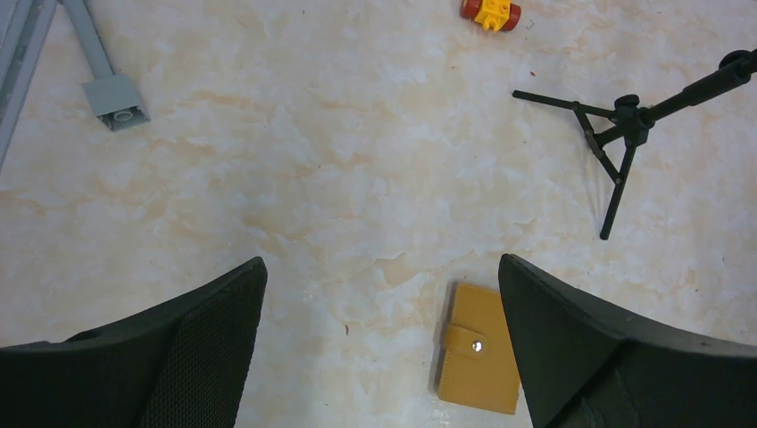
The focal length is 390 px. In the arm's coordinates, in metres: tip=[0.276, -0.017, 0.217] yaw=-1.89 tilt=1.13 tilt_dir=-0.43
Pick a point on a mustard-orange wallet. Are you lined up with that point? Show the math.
Mustard-orange wallet: pixel (479, 382)
Spot straight below the gripper: (330, 291)
Error right in the image ≈ 0.134 m
Error up in the image ≈ -0.079 m
Image right, in the arm's axes = (cos(yaw), sin(yaw)) = (cos(-1.89), sin(-1.89)) = (-0.314, -0.949)
Image up, in the arm's axes = (-sin(yaw), cos(yaw)) = (0.949, -0.314)
Move = error right * image right + error up * image up = 0.134 * (-0.314, -0.949) + (-0.079) * (0.949, -0.314) = (-0.117, -0.102) m
New position = tip + move = (0.276, -0.017) + (-0.117, -0.102) = (0.159, -0.119) m
Distance to move = sqrt((-0.117)^2 + (-0.102)^2) = 0.155 m
Lined up (within 0.02 m)? 0.155 >= 0.02, so no
